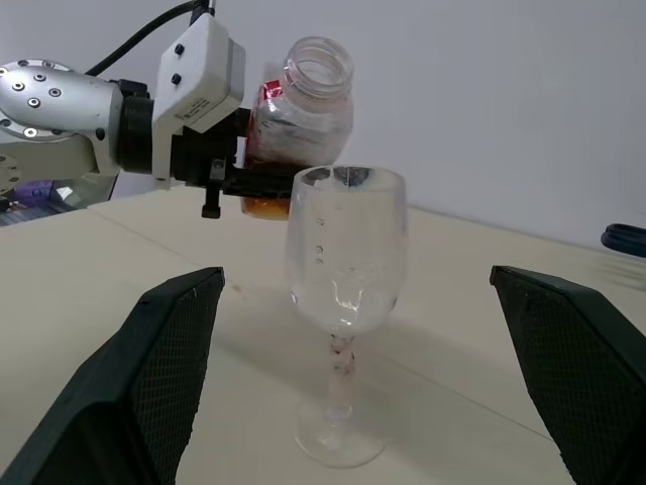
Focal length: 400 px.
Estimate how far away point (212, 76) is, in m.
0.183
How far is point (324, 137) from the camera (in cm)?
22.6
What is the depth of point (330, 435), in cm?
27.7
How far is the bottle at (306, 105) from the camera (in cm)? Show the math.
Actual size ≈ 5.3 cm
Endpoints: (258, 99), (352, 111)
Size in pixels = sqrt((352 - 258)^2 + (111 - 99)^2) = 95 px
Depth = focal length * actual size / size in pixels = 400 * 5.3 / 95 = 22.3 cm
